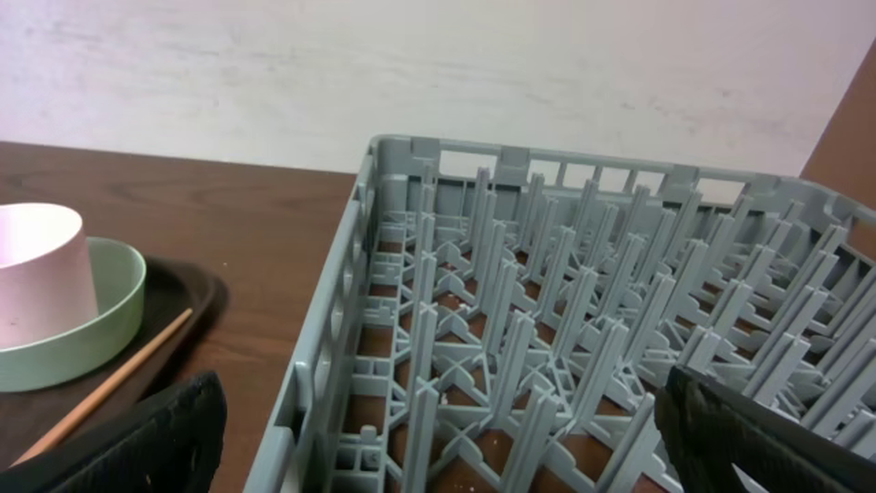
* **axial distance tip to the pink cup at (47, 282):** 142 mm
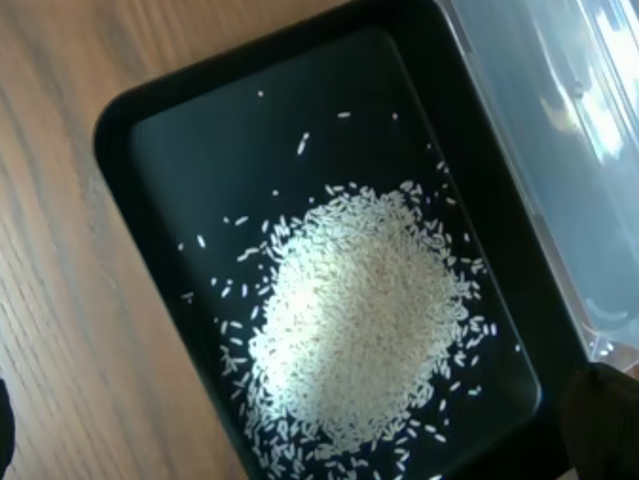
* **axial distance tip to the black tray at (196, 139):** 218 mm
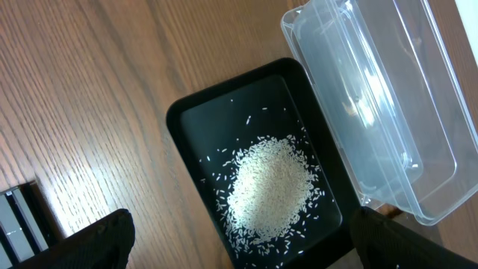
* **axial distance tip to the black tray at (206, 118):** 218 mm
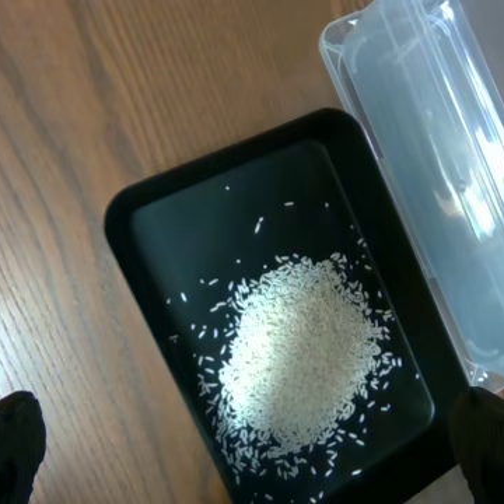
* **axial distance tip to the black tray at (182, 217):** 220 mm
